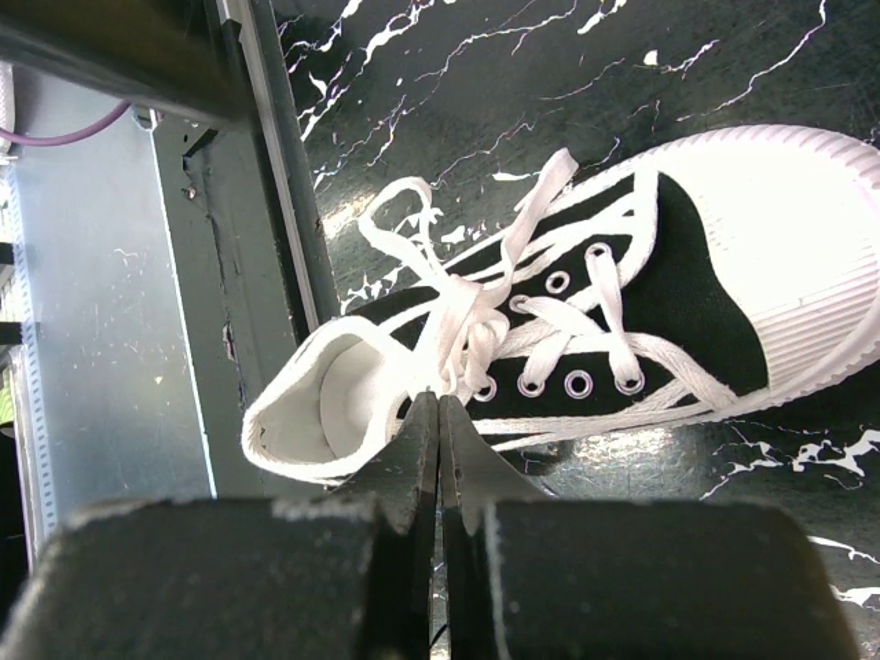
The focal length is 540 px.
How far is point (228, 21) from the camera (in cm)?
37.8
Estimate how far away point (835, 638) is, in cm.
2.9
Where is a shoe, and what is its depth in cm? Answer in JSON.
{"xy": [692, 285], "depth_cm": 16.0}
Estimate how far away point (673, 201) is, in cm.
16.4
